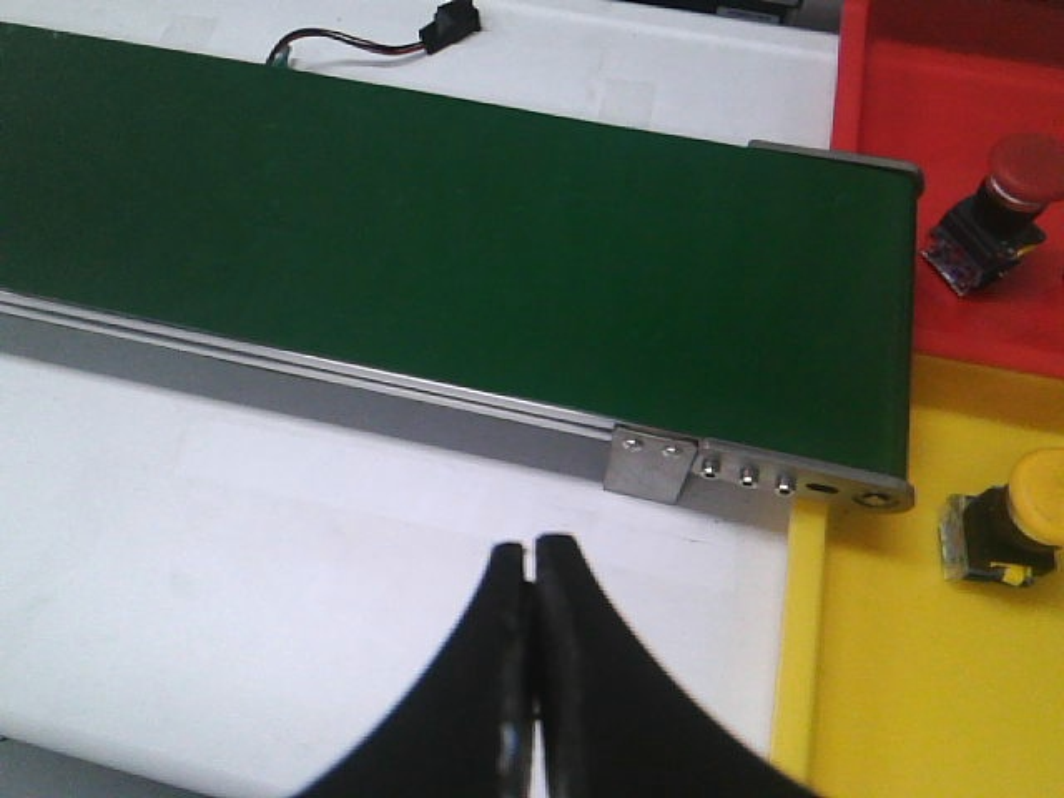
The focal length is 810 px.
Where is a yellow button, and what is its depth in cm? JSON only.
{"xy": [1036, 482], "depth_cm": 29.6}
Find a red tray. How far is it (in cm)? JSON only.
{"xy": [943, 75], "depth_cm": 49.1}
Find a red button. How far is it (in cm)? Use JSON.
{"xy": [1024, 158], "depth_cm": 36.1}
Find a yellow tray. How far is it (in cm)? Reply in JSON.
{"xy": [921, 685], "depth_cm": 33.0}
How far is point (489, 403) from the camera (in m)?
0.326
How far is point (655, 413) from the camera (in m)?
0.317
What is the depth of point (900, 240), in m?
0.352
